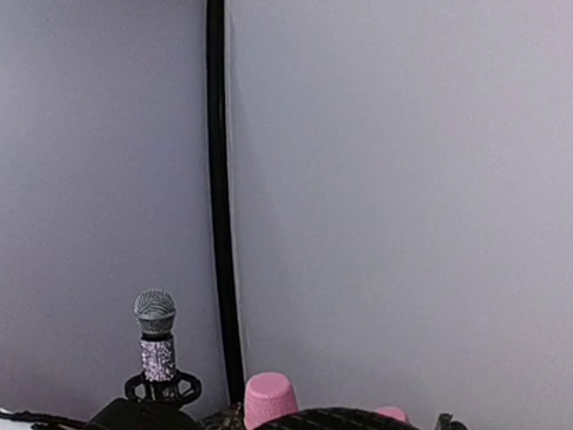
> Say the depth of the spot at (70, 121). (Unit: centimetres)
79.3
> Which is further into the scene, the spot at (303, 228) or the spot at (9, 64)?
spot at (303, 228)
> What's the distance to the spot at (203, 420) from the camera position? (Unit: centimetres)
96.5
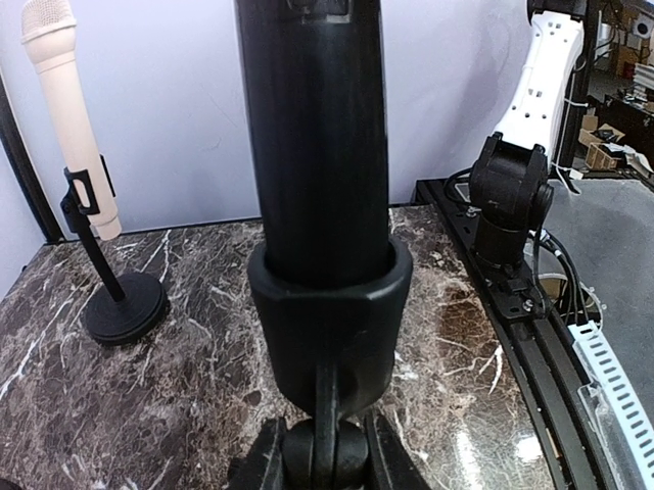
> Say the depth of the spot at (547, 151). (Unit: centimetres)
28.6
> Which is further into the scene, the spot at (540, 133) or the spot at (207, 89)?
spot at (207, 89)
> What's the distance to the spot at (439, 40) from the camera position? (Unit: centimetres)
43.3
